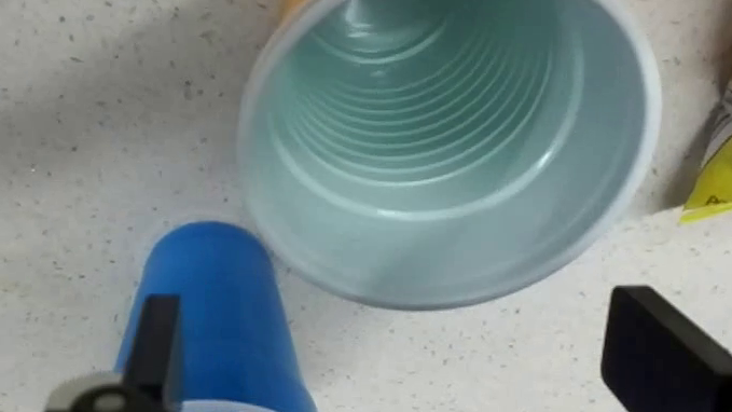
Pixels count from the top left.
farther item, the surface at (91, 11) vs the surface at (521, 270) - The surface at (91, 11)
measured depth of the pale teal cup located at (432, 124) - 9.7 in
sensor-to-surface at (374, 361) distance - 15.0 in
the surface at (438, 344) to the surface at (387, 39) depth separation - 4.3 in
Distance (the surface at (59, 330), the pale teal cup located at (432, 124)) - 8.2 in
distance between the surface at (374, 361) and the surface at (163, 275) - 5.1 in
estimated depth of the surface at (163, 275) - 11.5 in
